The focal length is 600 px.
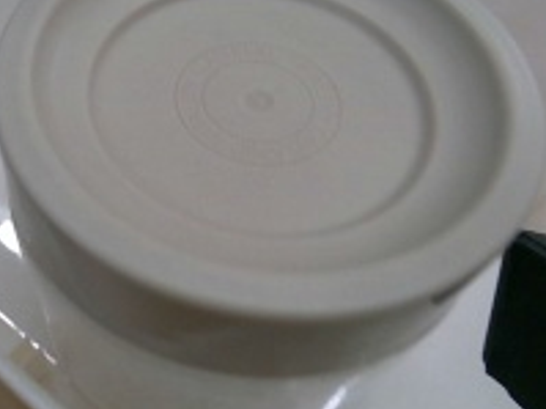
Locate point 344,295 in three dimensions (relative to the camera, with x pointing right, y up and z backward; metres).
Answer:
(0.008, -0.011, -0.076)

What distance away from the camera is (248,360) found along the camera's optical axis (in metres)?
0.080

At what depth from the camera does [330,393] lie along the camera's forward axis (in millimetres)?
150

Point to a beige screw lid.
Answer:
(267, 105)

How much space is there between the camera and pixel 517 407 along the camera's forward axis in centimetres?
16.3

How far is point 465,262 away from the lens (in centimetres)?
8.2

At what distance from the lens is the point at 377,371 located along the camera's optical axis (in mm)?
161

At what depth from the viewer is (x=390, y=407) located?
6.15 inches

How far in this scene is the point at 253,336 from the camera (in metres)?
0.075

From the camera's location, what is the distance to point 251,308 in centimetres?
7.2

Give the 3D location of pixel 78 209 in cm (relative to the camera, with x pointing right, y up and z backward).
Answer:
(-2.5, -0.1, -7.3)
